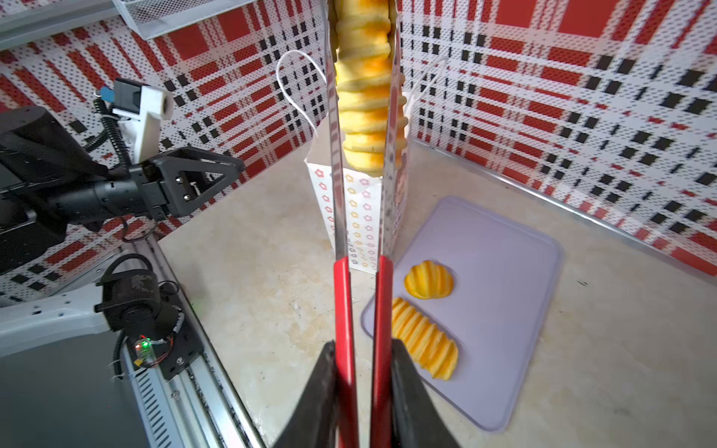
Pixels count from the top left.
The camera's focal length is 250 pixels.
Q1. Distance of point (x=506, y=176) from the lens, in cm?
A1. Roughly 69.6 centimetres from the viewpoint.

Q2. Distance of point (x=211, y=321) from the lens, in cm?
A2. Roughly 51.5 centimetres from the viewpoint.

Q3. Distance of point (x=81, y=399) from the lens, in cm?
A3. Roughly 45.2 centimetres from the viewpoint.

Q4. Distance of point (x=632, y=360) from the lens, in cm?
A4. Roughly 40.0 centimetres from the viewpoint.

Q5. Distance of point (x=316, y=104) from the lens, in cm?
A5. Roughly 90.9 centimetres from the viewpoint.

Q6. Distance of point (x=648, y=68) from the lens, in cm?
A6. Roughly 40.3 centimetres from the viewpoint.

